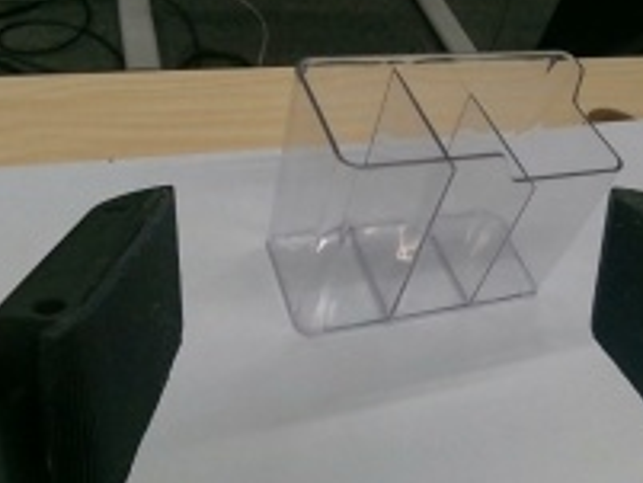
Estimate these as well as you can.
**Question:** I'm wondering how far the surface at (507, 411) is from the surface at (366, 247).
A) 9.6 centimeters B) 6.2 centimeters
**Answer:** A

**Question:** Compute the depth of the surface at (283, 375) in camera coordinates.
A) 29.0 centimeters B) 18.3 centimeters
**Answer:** A

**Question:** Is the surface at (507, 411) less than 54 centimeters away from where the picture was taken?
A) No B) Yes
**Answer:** B

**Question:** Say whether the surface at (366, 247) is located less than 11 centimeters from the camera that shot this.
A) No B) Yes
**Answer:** A

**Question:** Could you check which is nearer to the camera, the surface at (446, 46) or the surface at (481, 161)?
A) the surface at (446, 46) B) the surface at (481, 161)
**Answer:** B

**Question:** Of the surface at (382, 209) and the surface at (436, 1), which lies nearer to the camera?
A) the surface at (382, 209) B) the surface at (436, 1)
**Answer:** A

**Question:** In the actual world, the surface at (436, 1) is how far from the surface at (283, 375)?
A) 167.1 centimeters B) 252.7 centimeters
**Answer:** A

